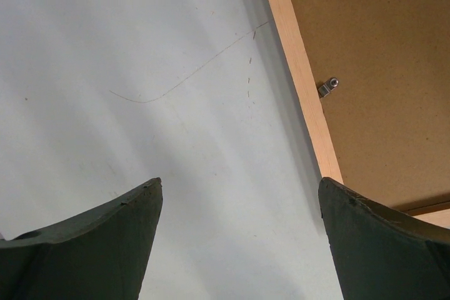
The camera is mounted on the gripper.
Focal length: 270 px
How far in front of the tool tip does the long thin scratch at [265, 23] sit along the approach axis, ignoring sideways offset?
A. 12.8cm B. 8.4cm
A.
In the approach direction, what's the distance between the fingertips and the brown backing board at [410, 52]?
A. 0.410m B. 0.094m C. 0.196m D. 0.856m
B.
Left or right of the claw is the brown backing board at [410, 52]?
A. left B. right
B.
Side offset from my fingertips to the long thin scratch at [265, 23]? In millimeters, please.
20mm to the right
